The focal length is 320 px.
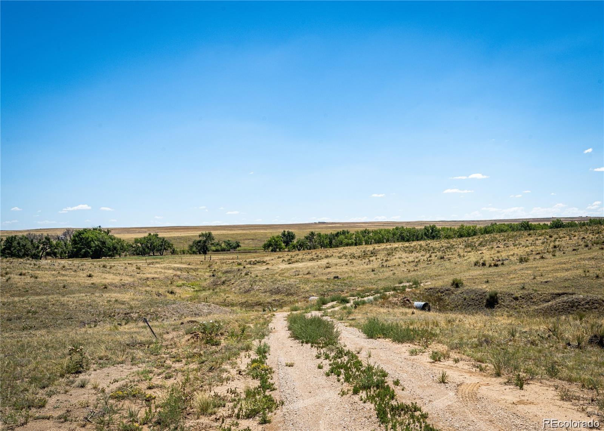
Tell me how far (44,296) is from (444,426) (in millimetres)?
35784

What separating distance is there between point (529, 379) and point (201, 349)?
13.1 m

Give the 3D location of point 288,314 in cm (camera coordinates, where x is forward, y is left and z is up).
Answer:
(2680, 116, -833)

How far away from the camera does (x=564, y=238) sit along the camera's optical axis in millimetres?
47250

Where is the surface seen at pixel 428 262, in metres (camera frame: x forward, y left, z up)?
(49.22, -19.67, -7.27)

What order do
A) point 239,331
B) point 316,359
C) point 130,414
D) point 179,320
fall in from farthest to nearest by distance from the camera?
1. point 179,320
2. point 239,331
3. point 316,359
4. point 130,414

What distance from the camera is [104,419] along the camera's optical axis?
28.0 ft

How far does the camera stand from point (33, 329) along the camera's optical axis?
2114 cm

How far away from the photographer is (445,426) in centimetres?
697

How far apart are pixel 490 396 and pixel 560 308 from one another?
15.8 metres

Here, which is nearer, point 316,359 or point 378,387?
point 378,387

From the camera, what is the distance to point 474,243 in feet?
196

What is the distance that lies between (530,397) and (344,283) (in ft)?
114

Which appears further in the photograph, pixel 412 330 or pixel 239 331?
pixel 239 331

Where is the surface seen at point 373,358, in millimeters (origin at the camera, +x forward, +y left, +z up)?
(12219, -2743, -5516)

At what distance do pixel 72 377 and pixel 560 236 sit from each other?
61.9m

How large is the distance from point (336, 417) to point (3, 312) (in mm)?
29143

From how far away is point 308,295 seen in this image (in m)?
38.1

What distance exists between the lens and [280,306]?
3544cm

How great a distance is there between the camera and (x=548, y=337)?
1310 cm

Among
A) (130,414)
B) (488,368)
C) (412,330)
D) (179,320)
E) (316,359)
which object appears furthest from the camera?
(179,320)

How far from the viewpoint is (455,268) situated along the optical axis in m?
41.6

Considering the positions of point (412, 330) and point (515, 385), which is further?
point (412, 330)
